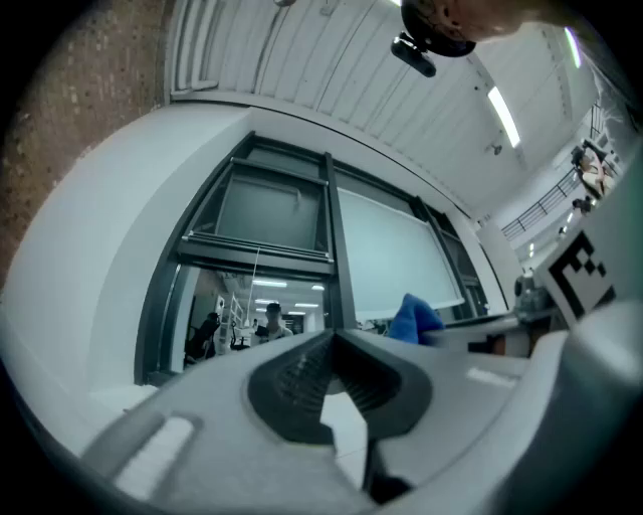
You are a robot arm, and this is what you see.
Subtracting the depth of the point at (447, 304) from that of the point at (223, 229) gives -0.47m.
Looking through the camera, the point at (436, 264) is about 1.64m away.
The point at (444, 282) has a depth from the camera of 1.56m.
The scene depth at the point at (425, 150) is 1.64m.
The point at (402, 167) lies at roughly 1.75m from the camera.
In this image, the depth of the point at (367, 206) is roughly 1.52m.
